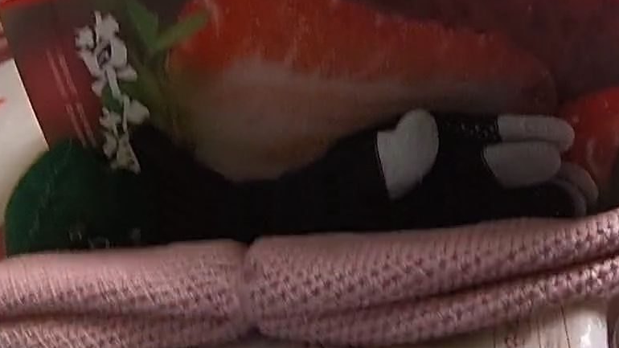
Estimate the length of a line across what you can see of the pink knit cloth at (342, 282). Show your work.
True span ≈ 3.6 cm
Opposite edges: (338, 235), (348, 344)
Apparent span = √((348 - 338)² + (344 - 235)²) = 109 px
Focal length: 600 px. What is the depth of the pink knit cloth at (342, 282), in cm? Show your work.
Depth = focal length · true span / apparent span = 600 · 3.6 / 109 = 19.8 cm
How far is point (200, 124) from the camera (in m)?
0.243
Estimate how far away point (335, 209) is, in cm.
22.1
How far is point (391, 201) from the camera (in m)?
0.214
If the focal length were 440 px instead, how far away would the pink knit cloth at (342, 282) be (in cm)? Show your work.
Depth = focal length · true span / apparent span = 440 · 3.6 / 109 = 14.5 cm
